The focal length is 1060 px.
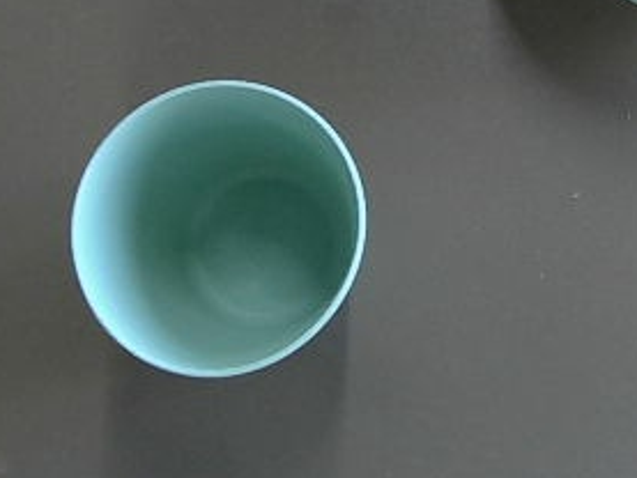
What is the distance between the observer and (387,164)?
36.2 centimetres

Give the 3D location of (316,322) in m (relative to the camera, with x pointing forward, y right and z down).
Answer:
(0.286, 0.000, 0.022)

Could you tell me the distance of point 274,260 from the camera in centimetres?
36.1

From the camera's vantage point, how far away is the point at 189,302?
35.1 centimetres

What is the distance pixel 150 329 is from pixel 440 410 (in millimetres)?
105

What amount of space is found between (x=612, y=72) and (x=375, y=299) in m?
0.113

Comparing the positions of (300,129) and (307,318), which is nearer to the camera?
(300,129)

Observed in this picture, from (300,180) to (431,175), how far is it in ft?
0.146

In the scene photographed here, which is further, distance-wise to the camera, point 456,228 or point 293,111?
point 456,228

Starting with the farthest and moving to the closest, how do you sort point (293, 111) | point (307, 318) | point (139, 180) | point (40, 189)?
point (40, 189), point (307, 318), point (139, 180), point (293, 111)

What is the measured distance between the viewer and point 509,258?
35.5 centimetres

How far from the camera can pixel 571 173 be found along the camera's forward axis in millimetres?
355

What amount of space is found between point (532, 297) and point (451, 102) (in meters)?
0.072

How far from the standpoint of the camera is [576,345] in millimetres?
350

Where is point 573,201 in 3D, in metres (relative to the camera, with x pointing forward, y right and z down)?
(0.354, 0.086, -0.013)

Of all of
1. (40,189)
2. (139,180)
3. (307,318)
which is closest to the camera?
(139,180)

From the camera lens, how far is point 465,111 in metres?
0.361

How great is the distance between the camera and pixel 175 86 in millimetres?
372

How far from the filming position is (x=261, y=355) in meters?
0.298

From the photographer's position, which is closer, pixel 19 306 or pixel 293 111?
pixel 293 111

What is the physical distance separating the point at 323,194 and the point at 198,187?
0.040 metres

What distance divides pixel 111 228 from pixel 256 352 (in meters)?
0.053

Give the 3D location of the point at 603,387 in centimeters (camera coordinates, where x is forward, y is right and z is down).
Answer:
(34.8, 9.4, 4.9)
